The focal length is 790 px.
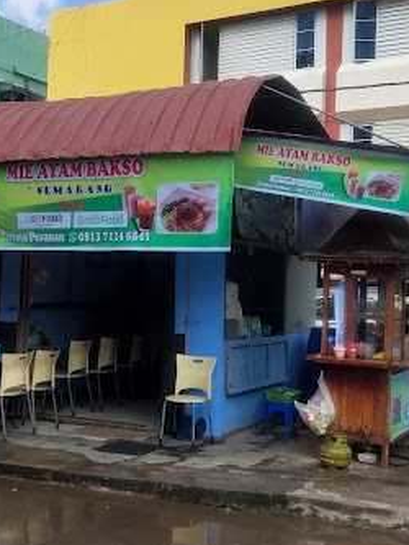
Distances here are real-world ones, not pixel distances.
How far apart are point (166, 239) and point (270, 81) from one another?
2108 mm

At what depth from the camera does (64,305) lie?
446 inches

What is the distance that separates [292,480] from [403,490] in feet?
3.32

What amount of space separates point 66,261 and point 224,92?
4.19 m

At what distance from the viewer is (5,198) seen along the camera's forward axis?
8911mm

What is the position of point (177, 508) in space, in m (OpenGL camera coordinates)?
(-0.24, -2.08, -6.96)

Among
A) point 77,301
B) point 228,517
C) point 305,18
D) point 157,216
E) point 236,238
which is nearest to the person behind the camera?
point 228,517

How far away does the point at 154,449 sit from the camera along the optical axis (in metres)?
8.71

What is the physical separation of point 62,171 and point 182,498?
3.74 metres

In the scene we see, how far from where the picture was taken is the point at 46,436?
9.32 m

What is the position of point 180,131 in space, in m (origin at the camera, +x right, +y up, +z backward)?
(-0.24, 1.43, -7.98)

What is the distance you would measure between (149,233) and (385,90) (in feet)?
46.5

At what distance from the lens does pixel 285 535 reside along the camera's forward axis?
6266mm

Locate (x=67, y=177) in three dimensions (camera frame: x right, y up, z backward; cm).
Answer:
(-150, 104, -857)

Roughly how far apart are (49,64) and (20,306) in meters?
18.0

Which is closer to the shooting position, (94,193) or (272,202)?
(94,193)

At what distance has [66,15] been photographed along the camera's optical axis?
26187mm

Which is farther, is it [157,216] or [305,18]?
[305,18]

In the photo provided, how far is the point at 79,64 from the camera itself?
26.0 m

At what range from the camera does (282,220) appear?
10.8 m

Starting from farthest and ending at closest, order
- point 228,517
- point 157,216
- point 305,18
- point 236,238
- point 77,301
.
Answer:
point 305,18 > point 77,301 > point 236,238 > point 157,216 > point 228,517

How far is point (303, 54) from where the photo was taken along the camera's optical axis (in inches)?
871

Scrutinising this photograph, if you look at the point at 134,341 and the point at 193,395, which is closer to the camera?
the point at 193,395
